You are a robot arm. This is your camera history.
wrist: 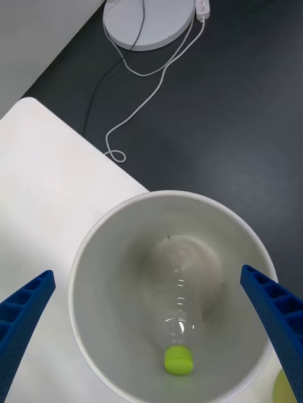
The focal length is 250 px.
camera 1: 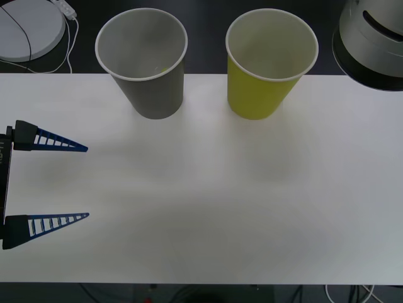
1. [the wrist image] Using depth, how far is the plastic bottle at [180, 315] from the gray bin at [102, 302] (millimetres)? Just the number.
167
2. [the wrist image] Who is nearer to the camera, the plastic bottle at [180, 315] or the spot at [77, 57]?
plastic bottle at [180, 315]
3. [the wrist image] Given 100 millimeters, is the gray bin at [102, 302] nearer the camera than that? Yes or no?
no
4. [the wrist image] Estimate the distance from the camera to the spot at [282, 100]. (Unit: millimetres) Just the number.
1292
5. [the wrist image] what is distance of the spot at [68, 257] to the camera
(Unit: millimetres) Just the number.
520
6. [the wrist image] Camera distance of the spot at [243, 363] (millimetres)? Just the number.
232
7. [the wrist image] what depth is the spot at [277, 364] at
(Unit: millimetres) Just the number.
404
